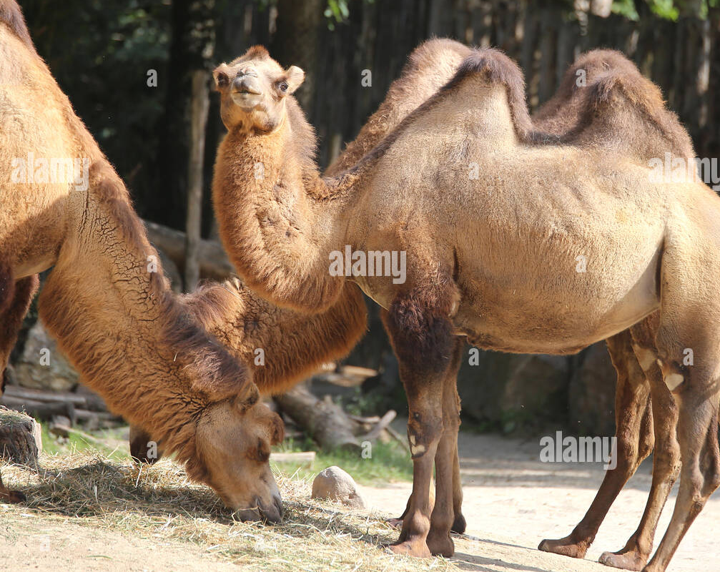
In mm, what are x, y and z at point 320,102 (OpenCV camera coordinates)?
(-508, -2370, 12965)

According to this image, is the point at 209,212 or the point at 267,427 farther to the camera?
the point at 209,212

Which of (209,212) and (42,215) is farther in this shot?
(209,212)

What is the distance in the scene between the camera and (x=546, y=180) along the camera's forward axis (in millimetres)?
5156

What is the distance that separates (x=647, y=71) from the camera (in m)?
10.9

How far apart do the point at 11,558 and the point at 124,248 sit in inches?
69.9

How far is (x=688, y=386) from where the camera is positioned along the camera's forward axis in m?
4.94

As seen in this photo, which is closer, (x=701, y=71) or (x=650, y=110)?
(x=650, y=110)

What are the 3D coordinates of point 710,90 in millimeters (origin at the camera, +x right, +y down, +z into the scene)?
(3711, -2071, 10593)

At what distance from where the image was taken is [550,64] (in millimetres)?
11423

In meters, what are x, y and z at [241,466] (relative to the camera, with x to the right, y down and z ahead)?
(-0.64, 0.98, 5.41)

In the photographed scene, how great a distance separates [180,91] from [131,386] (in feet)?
26.4

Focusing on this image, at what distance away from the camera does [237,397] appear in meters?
5.43

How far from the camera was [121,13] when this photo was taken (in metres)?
14.9

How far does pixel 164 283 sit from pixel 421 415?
5.26ft

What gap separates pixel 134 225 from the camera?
5487mm

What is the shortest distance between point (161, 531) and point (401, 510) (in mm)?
2527

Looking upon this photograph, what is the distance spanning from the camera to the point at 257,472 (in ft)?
17.9

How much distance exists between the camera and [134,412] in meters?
5.39

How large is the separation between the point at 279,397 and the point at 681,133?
533cm

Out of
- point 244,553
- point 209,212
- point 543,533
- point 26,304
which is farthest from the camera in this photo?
point 209,212

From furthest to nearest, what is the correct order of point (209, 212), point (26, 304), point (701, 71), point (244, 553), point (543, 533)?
1. point (209, 212)
2. point (701, 71)
3. point (543, 533)
4. point (26, 304)
5. point (244, 553)

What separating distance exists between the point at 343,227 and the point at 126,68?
10.4m
